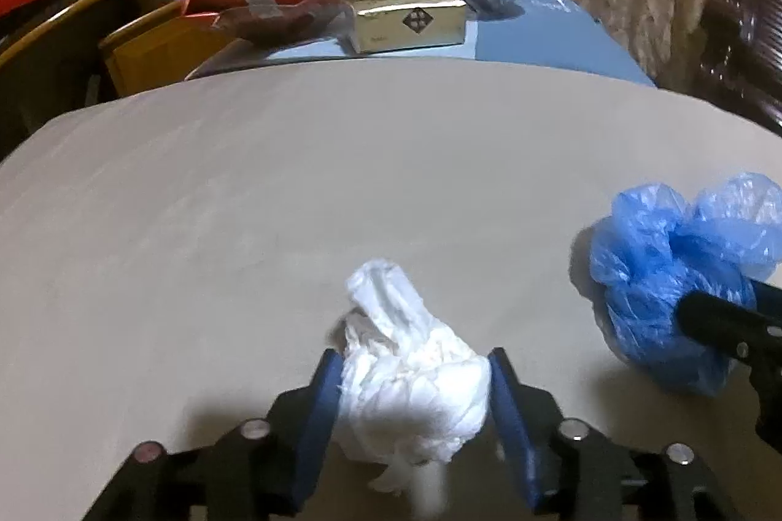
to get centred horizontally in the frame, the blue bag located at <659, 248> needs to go left.
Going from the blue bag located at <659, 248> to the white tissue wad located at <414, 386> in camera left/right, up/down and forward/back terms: 10 cm to the left, 4 cm down and 3 cm back.
